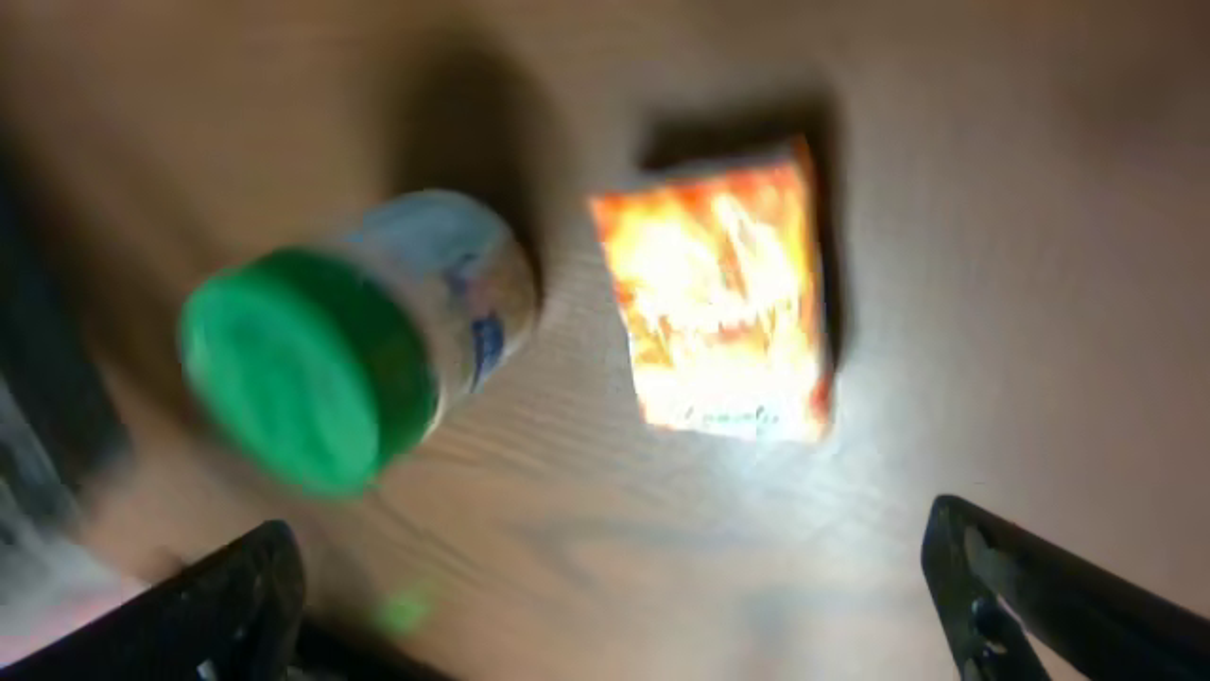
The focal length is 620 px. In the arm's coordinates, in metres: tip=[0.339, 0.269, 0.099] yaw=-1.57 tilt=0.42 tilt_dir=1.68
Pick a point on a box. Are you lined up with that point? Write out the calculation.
Box: at (728, 301)
Where the gripper would land: (726, 347)
Error right in the image ≈ -0.001 m
Error up in the image ≈ 0.013 m
Image right, in the arm's axes = (cos(yaw), sin(yaw)) = (cos(-1.57), sin(-1.57)) = (0.001, -1.000)
Image up, in the arm's axes = (-sin(yaw), cos(yaw)) = (1.000, 0.001)
Move = error right × image right + error up × image up = -0.001 × (0.001, -1.000) + 0.013 × (1.000, 0.001) = (0.013, 0.001) m
New position = tip + move = (0.339, 0.269) + (0.013, 0.001) = (0.352, 0.270) m
Distance to move = √(0.013² + 0.001²) = 0.013 m
Lined up (within 0.02 m)? 0.013 < 0.02, so yes
